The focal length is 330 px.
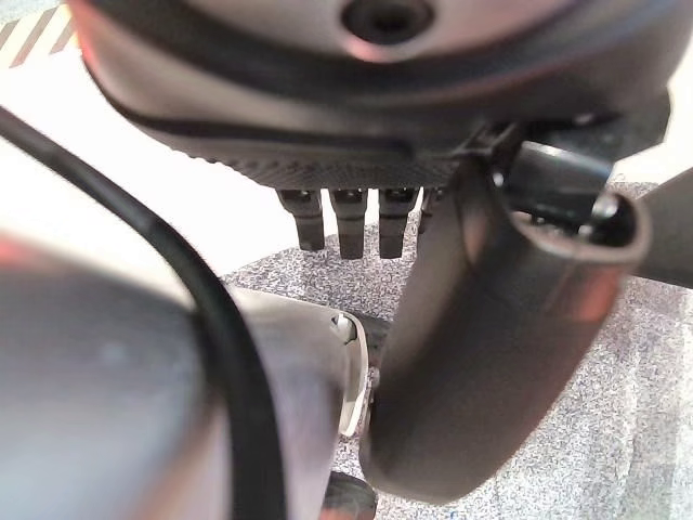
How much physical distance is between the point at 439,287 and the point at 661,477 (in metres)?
0.707

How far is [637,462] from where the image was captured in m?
0.504

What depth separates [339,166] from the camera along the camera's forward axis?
7.1cm

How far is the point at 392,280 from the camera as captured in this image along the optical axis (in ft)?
1.617

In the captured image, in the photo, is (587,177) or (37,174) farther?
(37,174)

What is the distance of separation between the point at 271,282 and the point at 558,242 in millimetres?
461

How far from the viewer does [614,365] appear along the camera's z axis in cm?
51.4

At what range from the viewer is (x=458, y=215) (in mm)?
61

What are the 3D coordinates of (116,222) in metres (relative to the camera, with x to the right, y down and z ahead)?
(-0.047, -0.010, 0.063)

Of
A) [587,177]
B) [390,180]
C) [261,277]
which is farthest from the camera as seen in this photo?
[261,277]

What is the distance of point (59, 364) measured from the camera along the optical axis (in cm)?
5.4

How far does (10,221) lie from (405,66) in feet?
0.383

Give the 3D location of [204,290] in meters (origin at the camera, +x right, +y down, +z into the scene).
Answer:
(-0.028, 0.003, 0.057)

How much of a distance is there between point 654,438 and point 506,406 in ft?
2.158

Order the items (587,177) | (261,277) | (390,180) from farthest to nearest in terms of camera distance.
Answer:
(261,277), (390,180), (587,177)

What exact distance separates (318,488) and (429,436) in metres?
0.036

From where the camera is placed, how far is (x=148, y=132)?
0.209 feet

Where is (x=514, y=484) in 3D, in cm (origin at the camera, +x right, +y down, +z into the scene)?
(22.0, 30.8, 47.9)

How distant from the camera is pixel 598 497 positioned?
1.613 ft

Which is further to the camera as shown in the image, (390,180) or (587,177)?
(390,180)

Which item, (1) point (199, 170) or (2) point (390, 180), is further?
(1) point (199, 170)

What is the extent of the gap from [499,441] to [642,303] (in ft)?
2.046

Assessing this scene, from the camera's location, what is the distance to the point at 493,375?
0.063m
